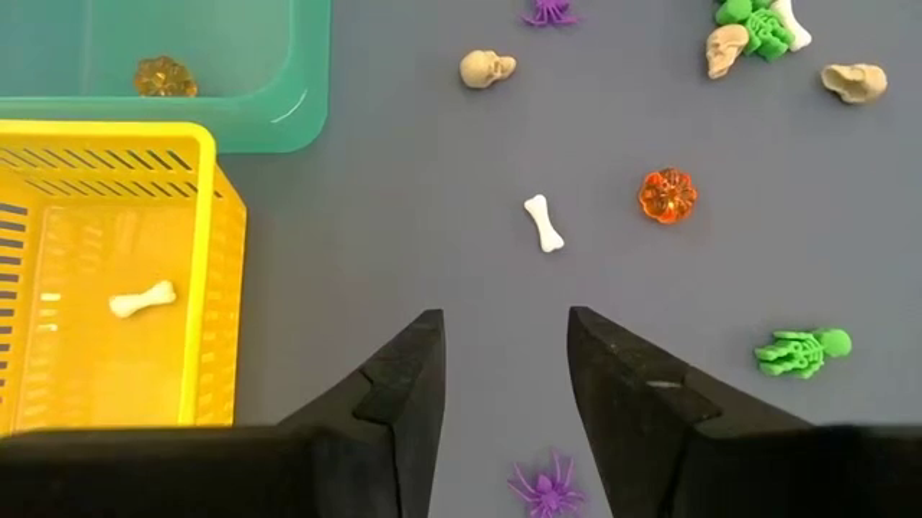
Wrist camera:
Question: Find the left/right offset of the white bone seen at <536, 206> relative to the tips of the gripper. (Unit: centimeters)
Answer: 2.4 centimeters to the right

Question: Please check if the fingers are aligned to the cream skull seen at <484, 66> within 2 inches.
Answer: nope

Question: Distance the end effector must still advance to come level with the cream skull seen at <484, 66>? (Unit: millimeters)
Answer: 125 millimeters

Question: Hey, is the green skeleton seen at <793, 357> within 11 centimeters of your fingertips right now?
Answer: nope

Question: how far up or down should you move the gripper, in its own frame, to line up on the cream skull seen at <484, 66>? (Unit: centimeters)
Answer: 6.2 centimeters up

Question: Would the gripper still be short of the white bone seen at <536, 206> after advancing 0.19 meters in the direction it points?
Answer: nope

